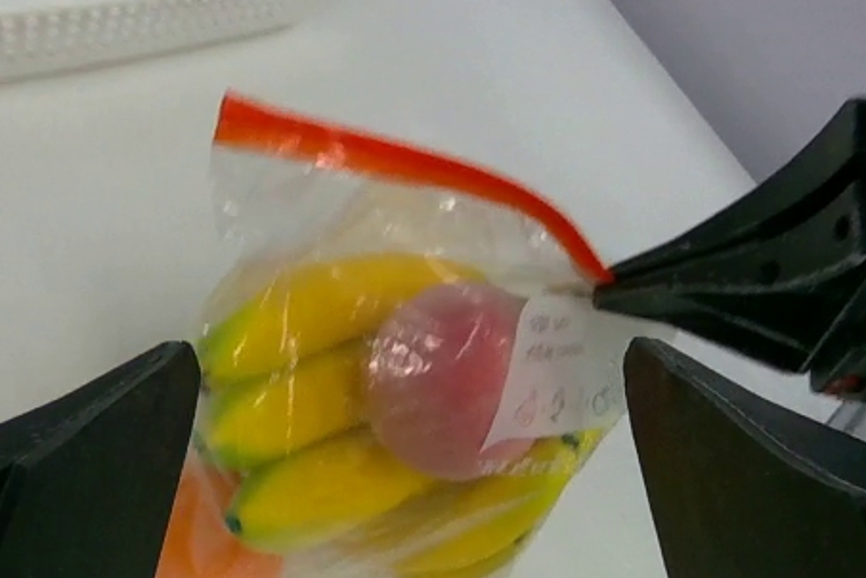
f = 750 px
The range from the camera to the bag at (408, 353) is 26.8 centimetres.
